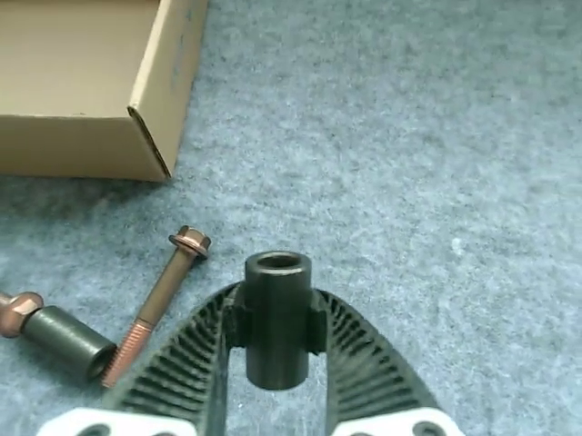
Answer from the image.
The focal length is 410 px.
**What depth would a depth sensor at the camera report for the black cylindrical sleeve seen at x=275, y=349?**
about 11.0 centimeters

**What depth would a depth sensor at the camera report for point x=514, y=45?**
about 26.2 centimeters

**What depth would a depth sensor at the camera report for point x=26, y=153?**
about 19.9 centimeters

**What depth would a depth sensor at the camera report for point x=34, y=121?**
about 17.4 centimeters

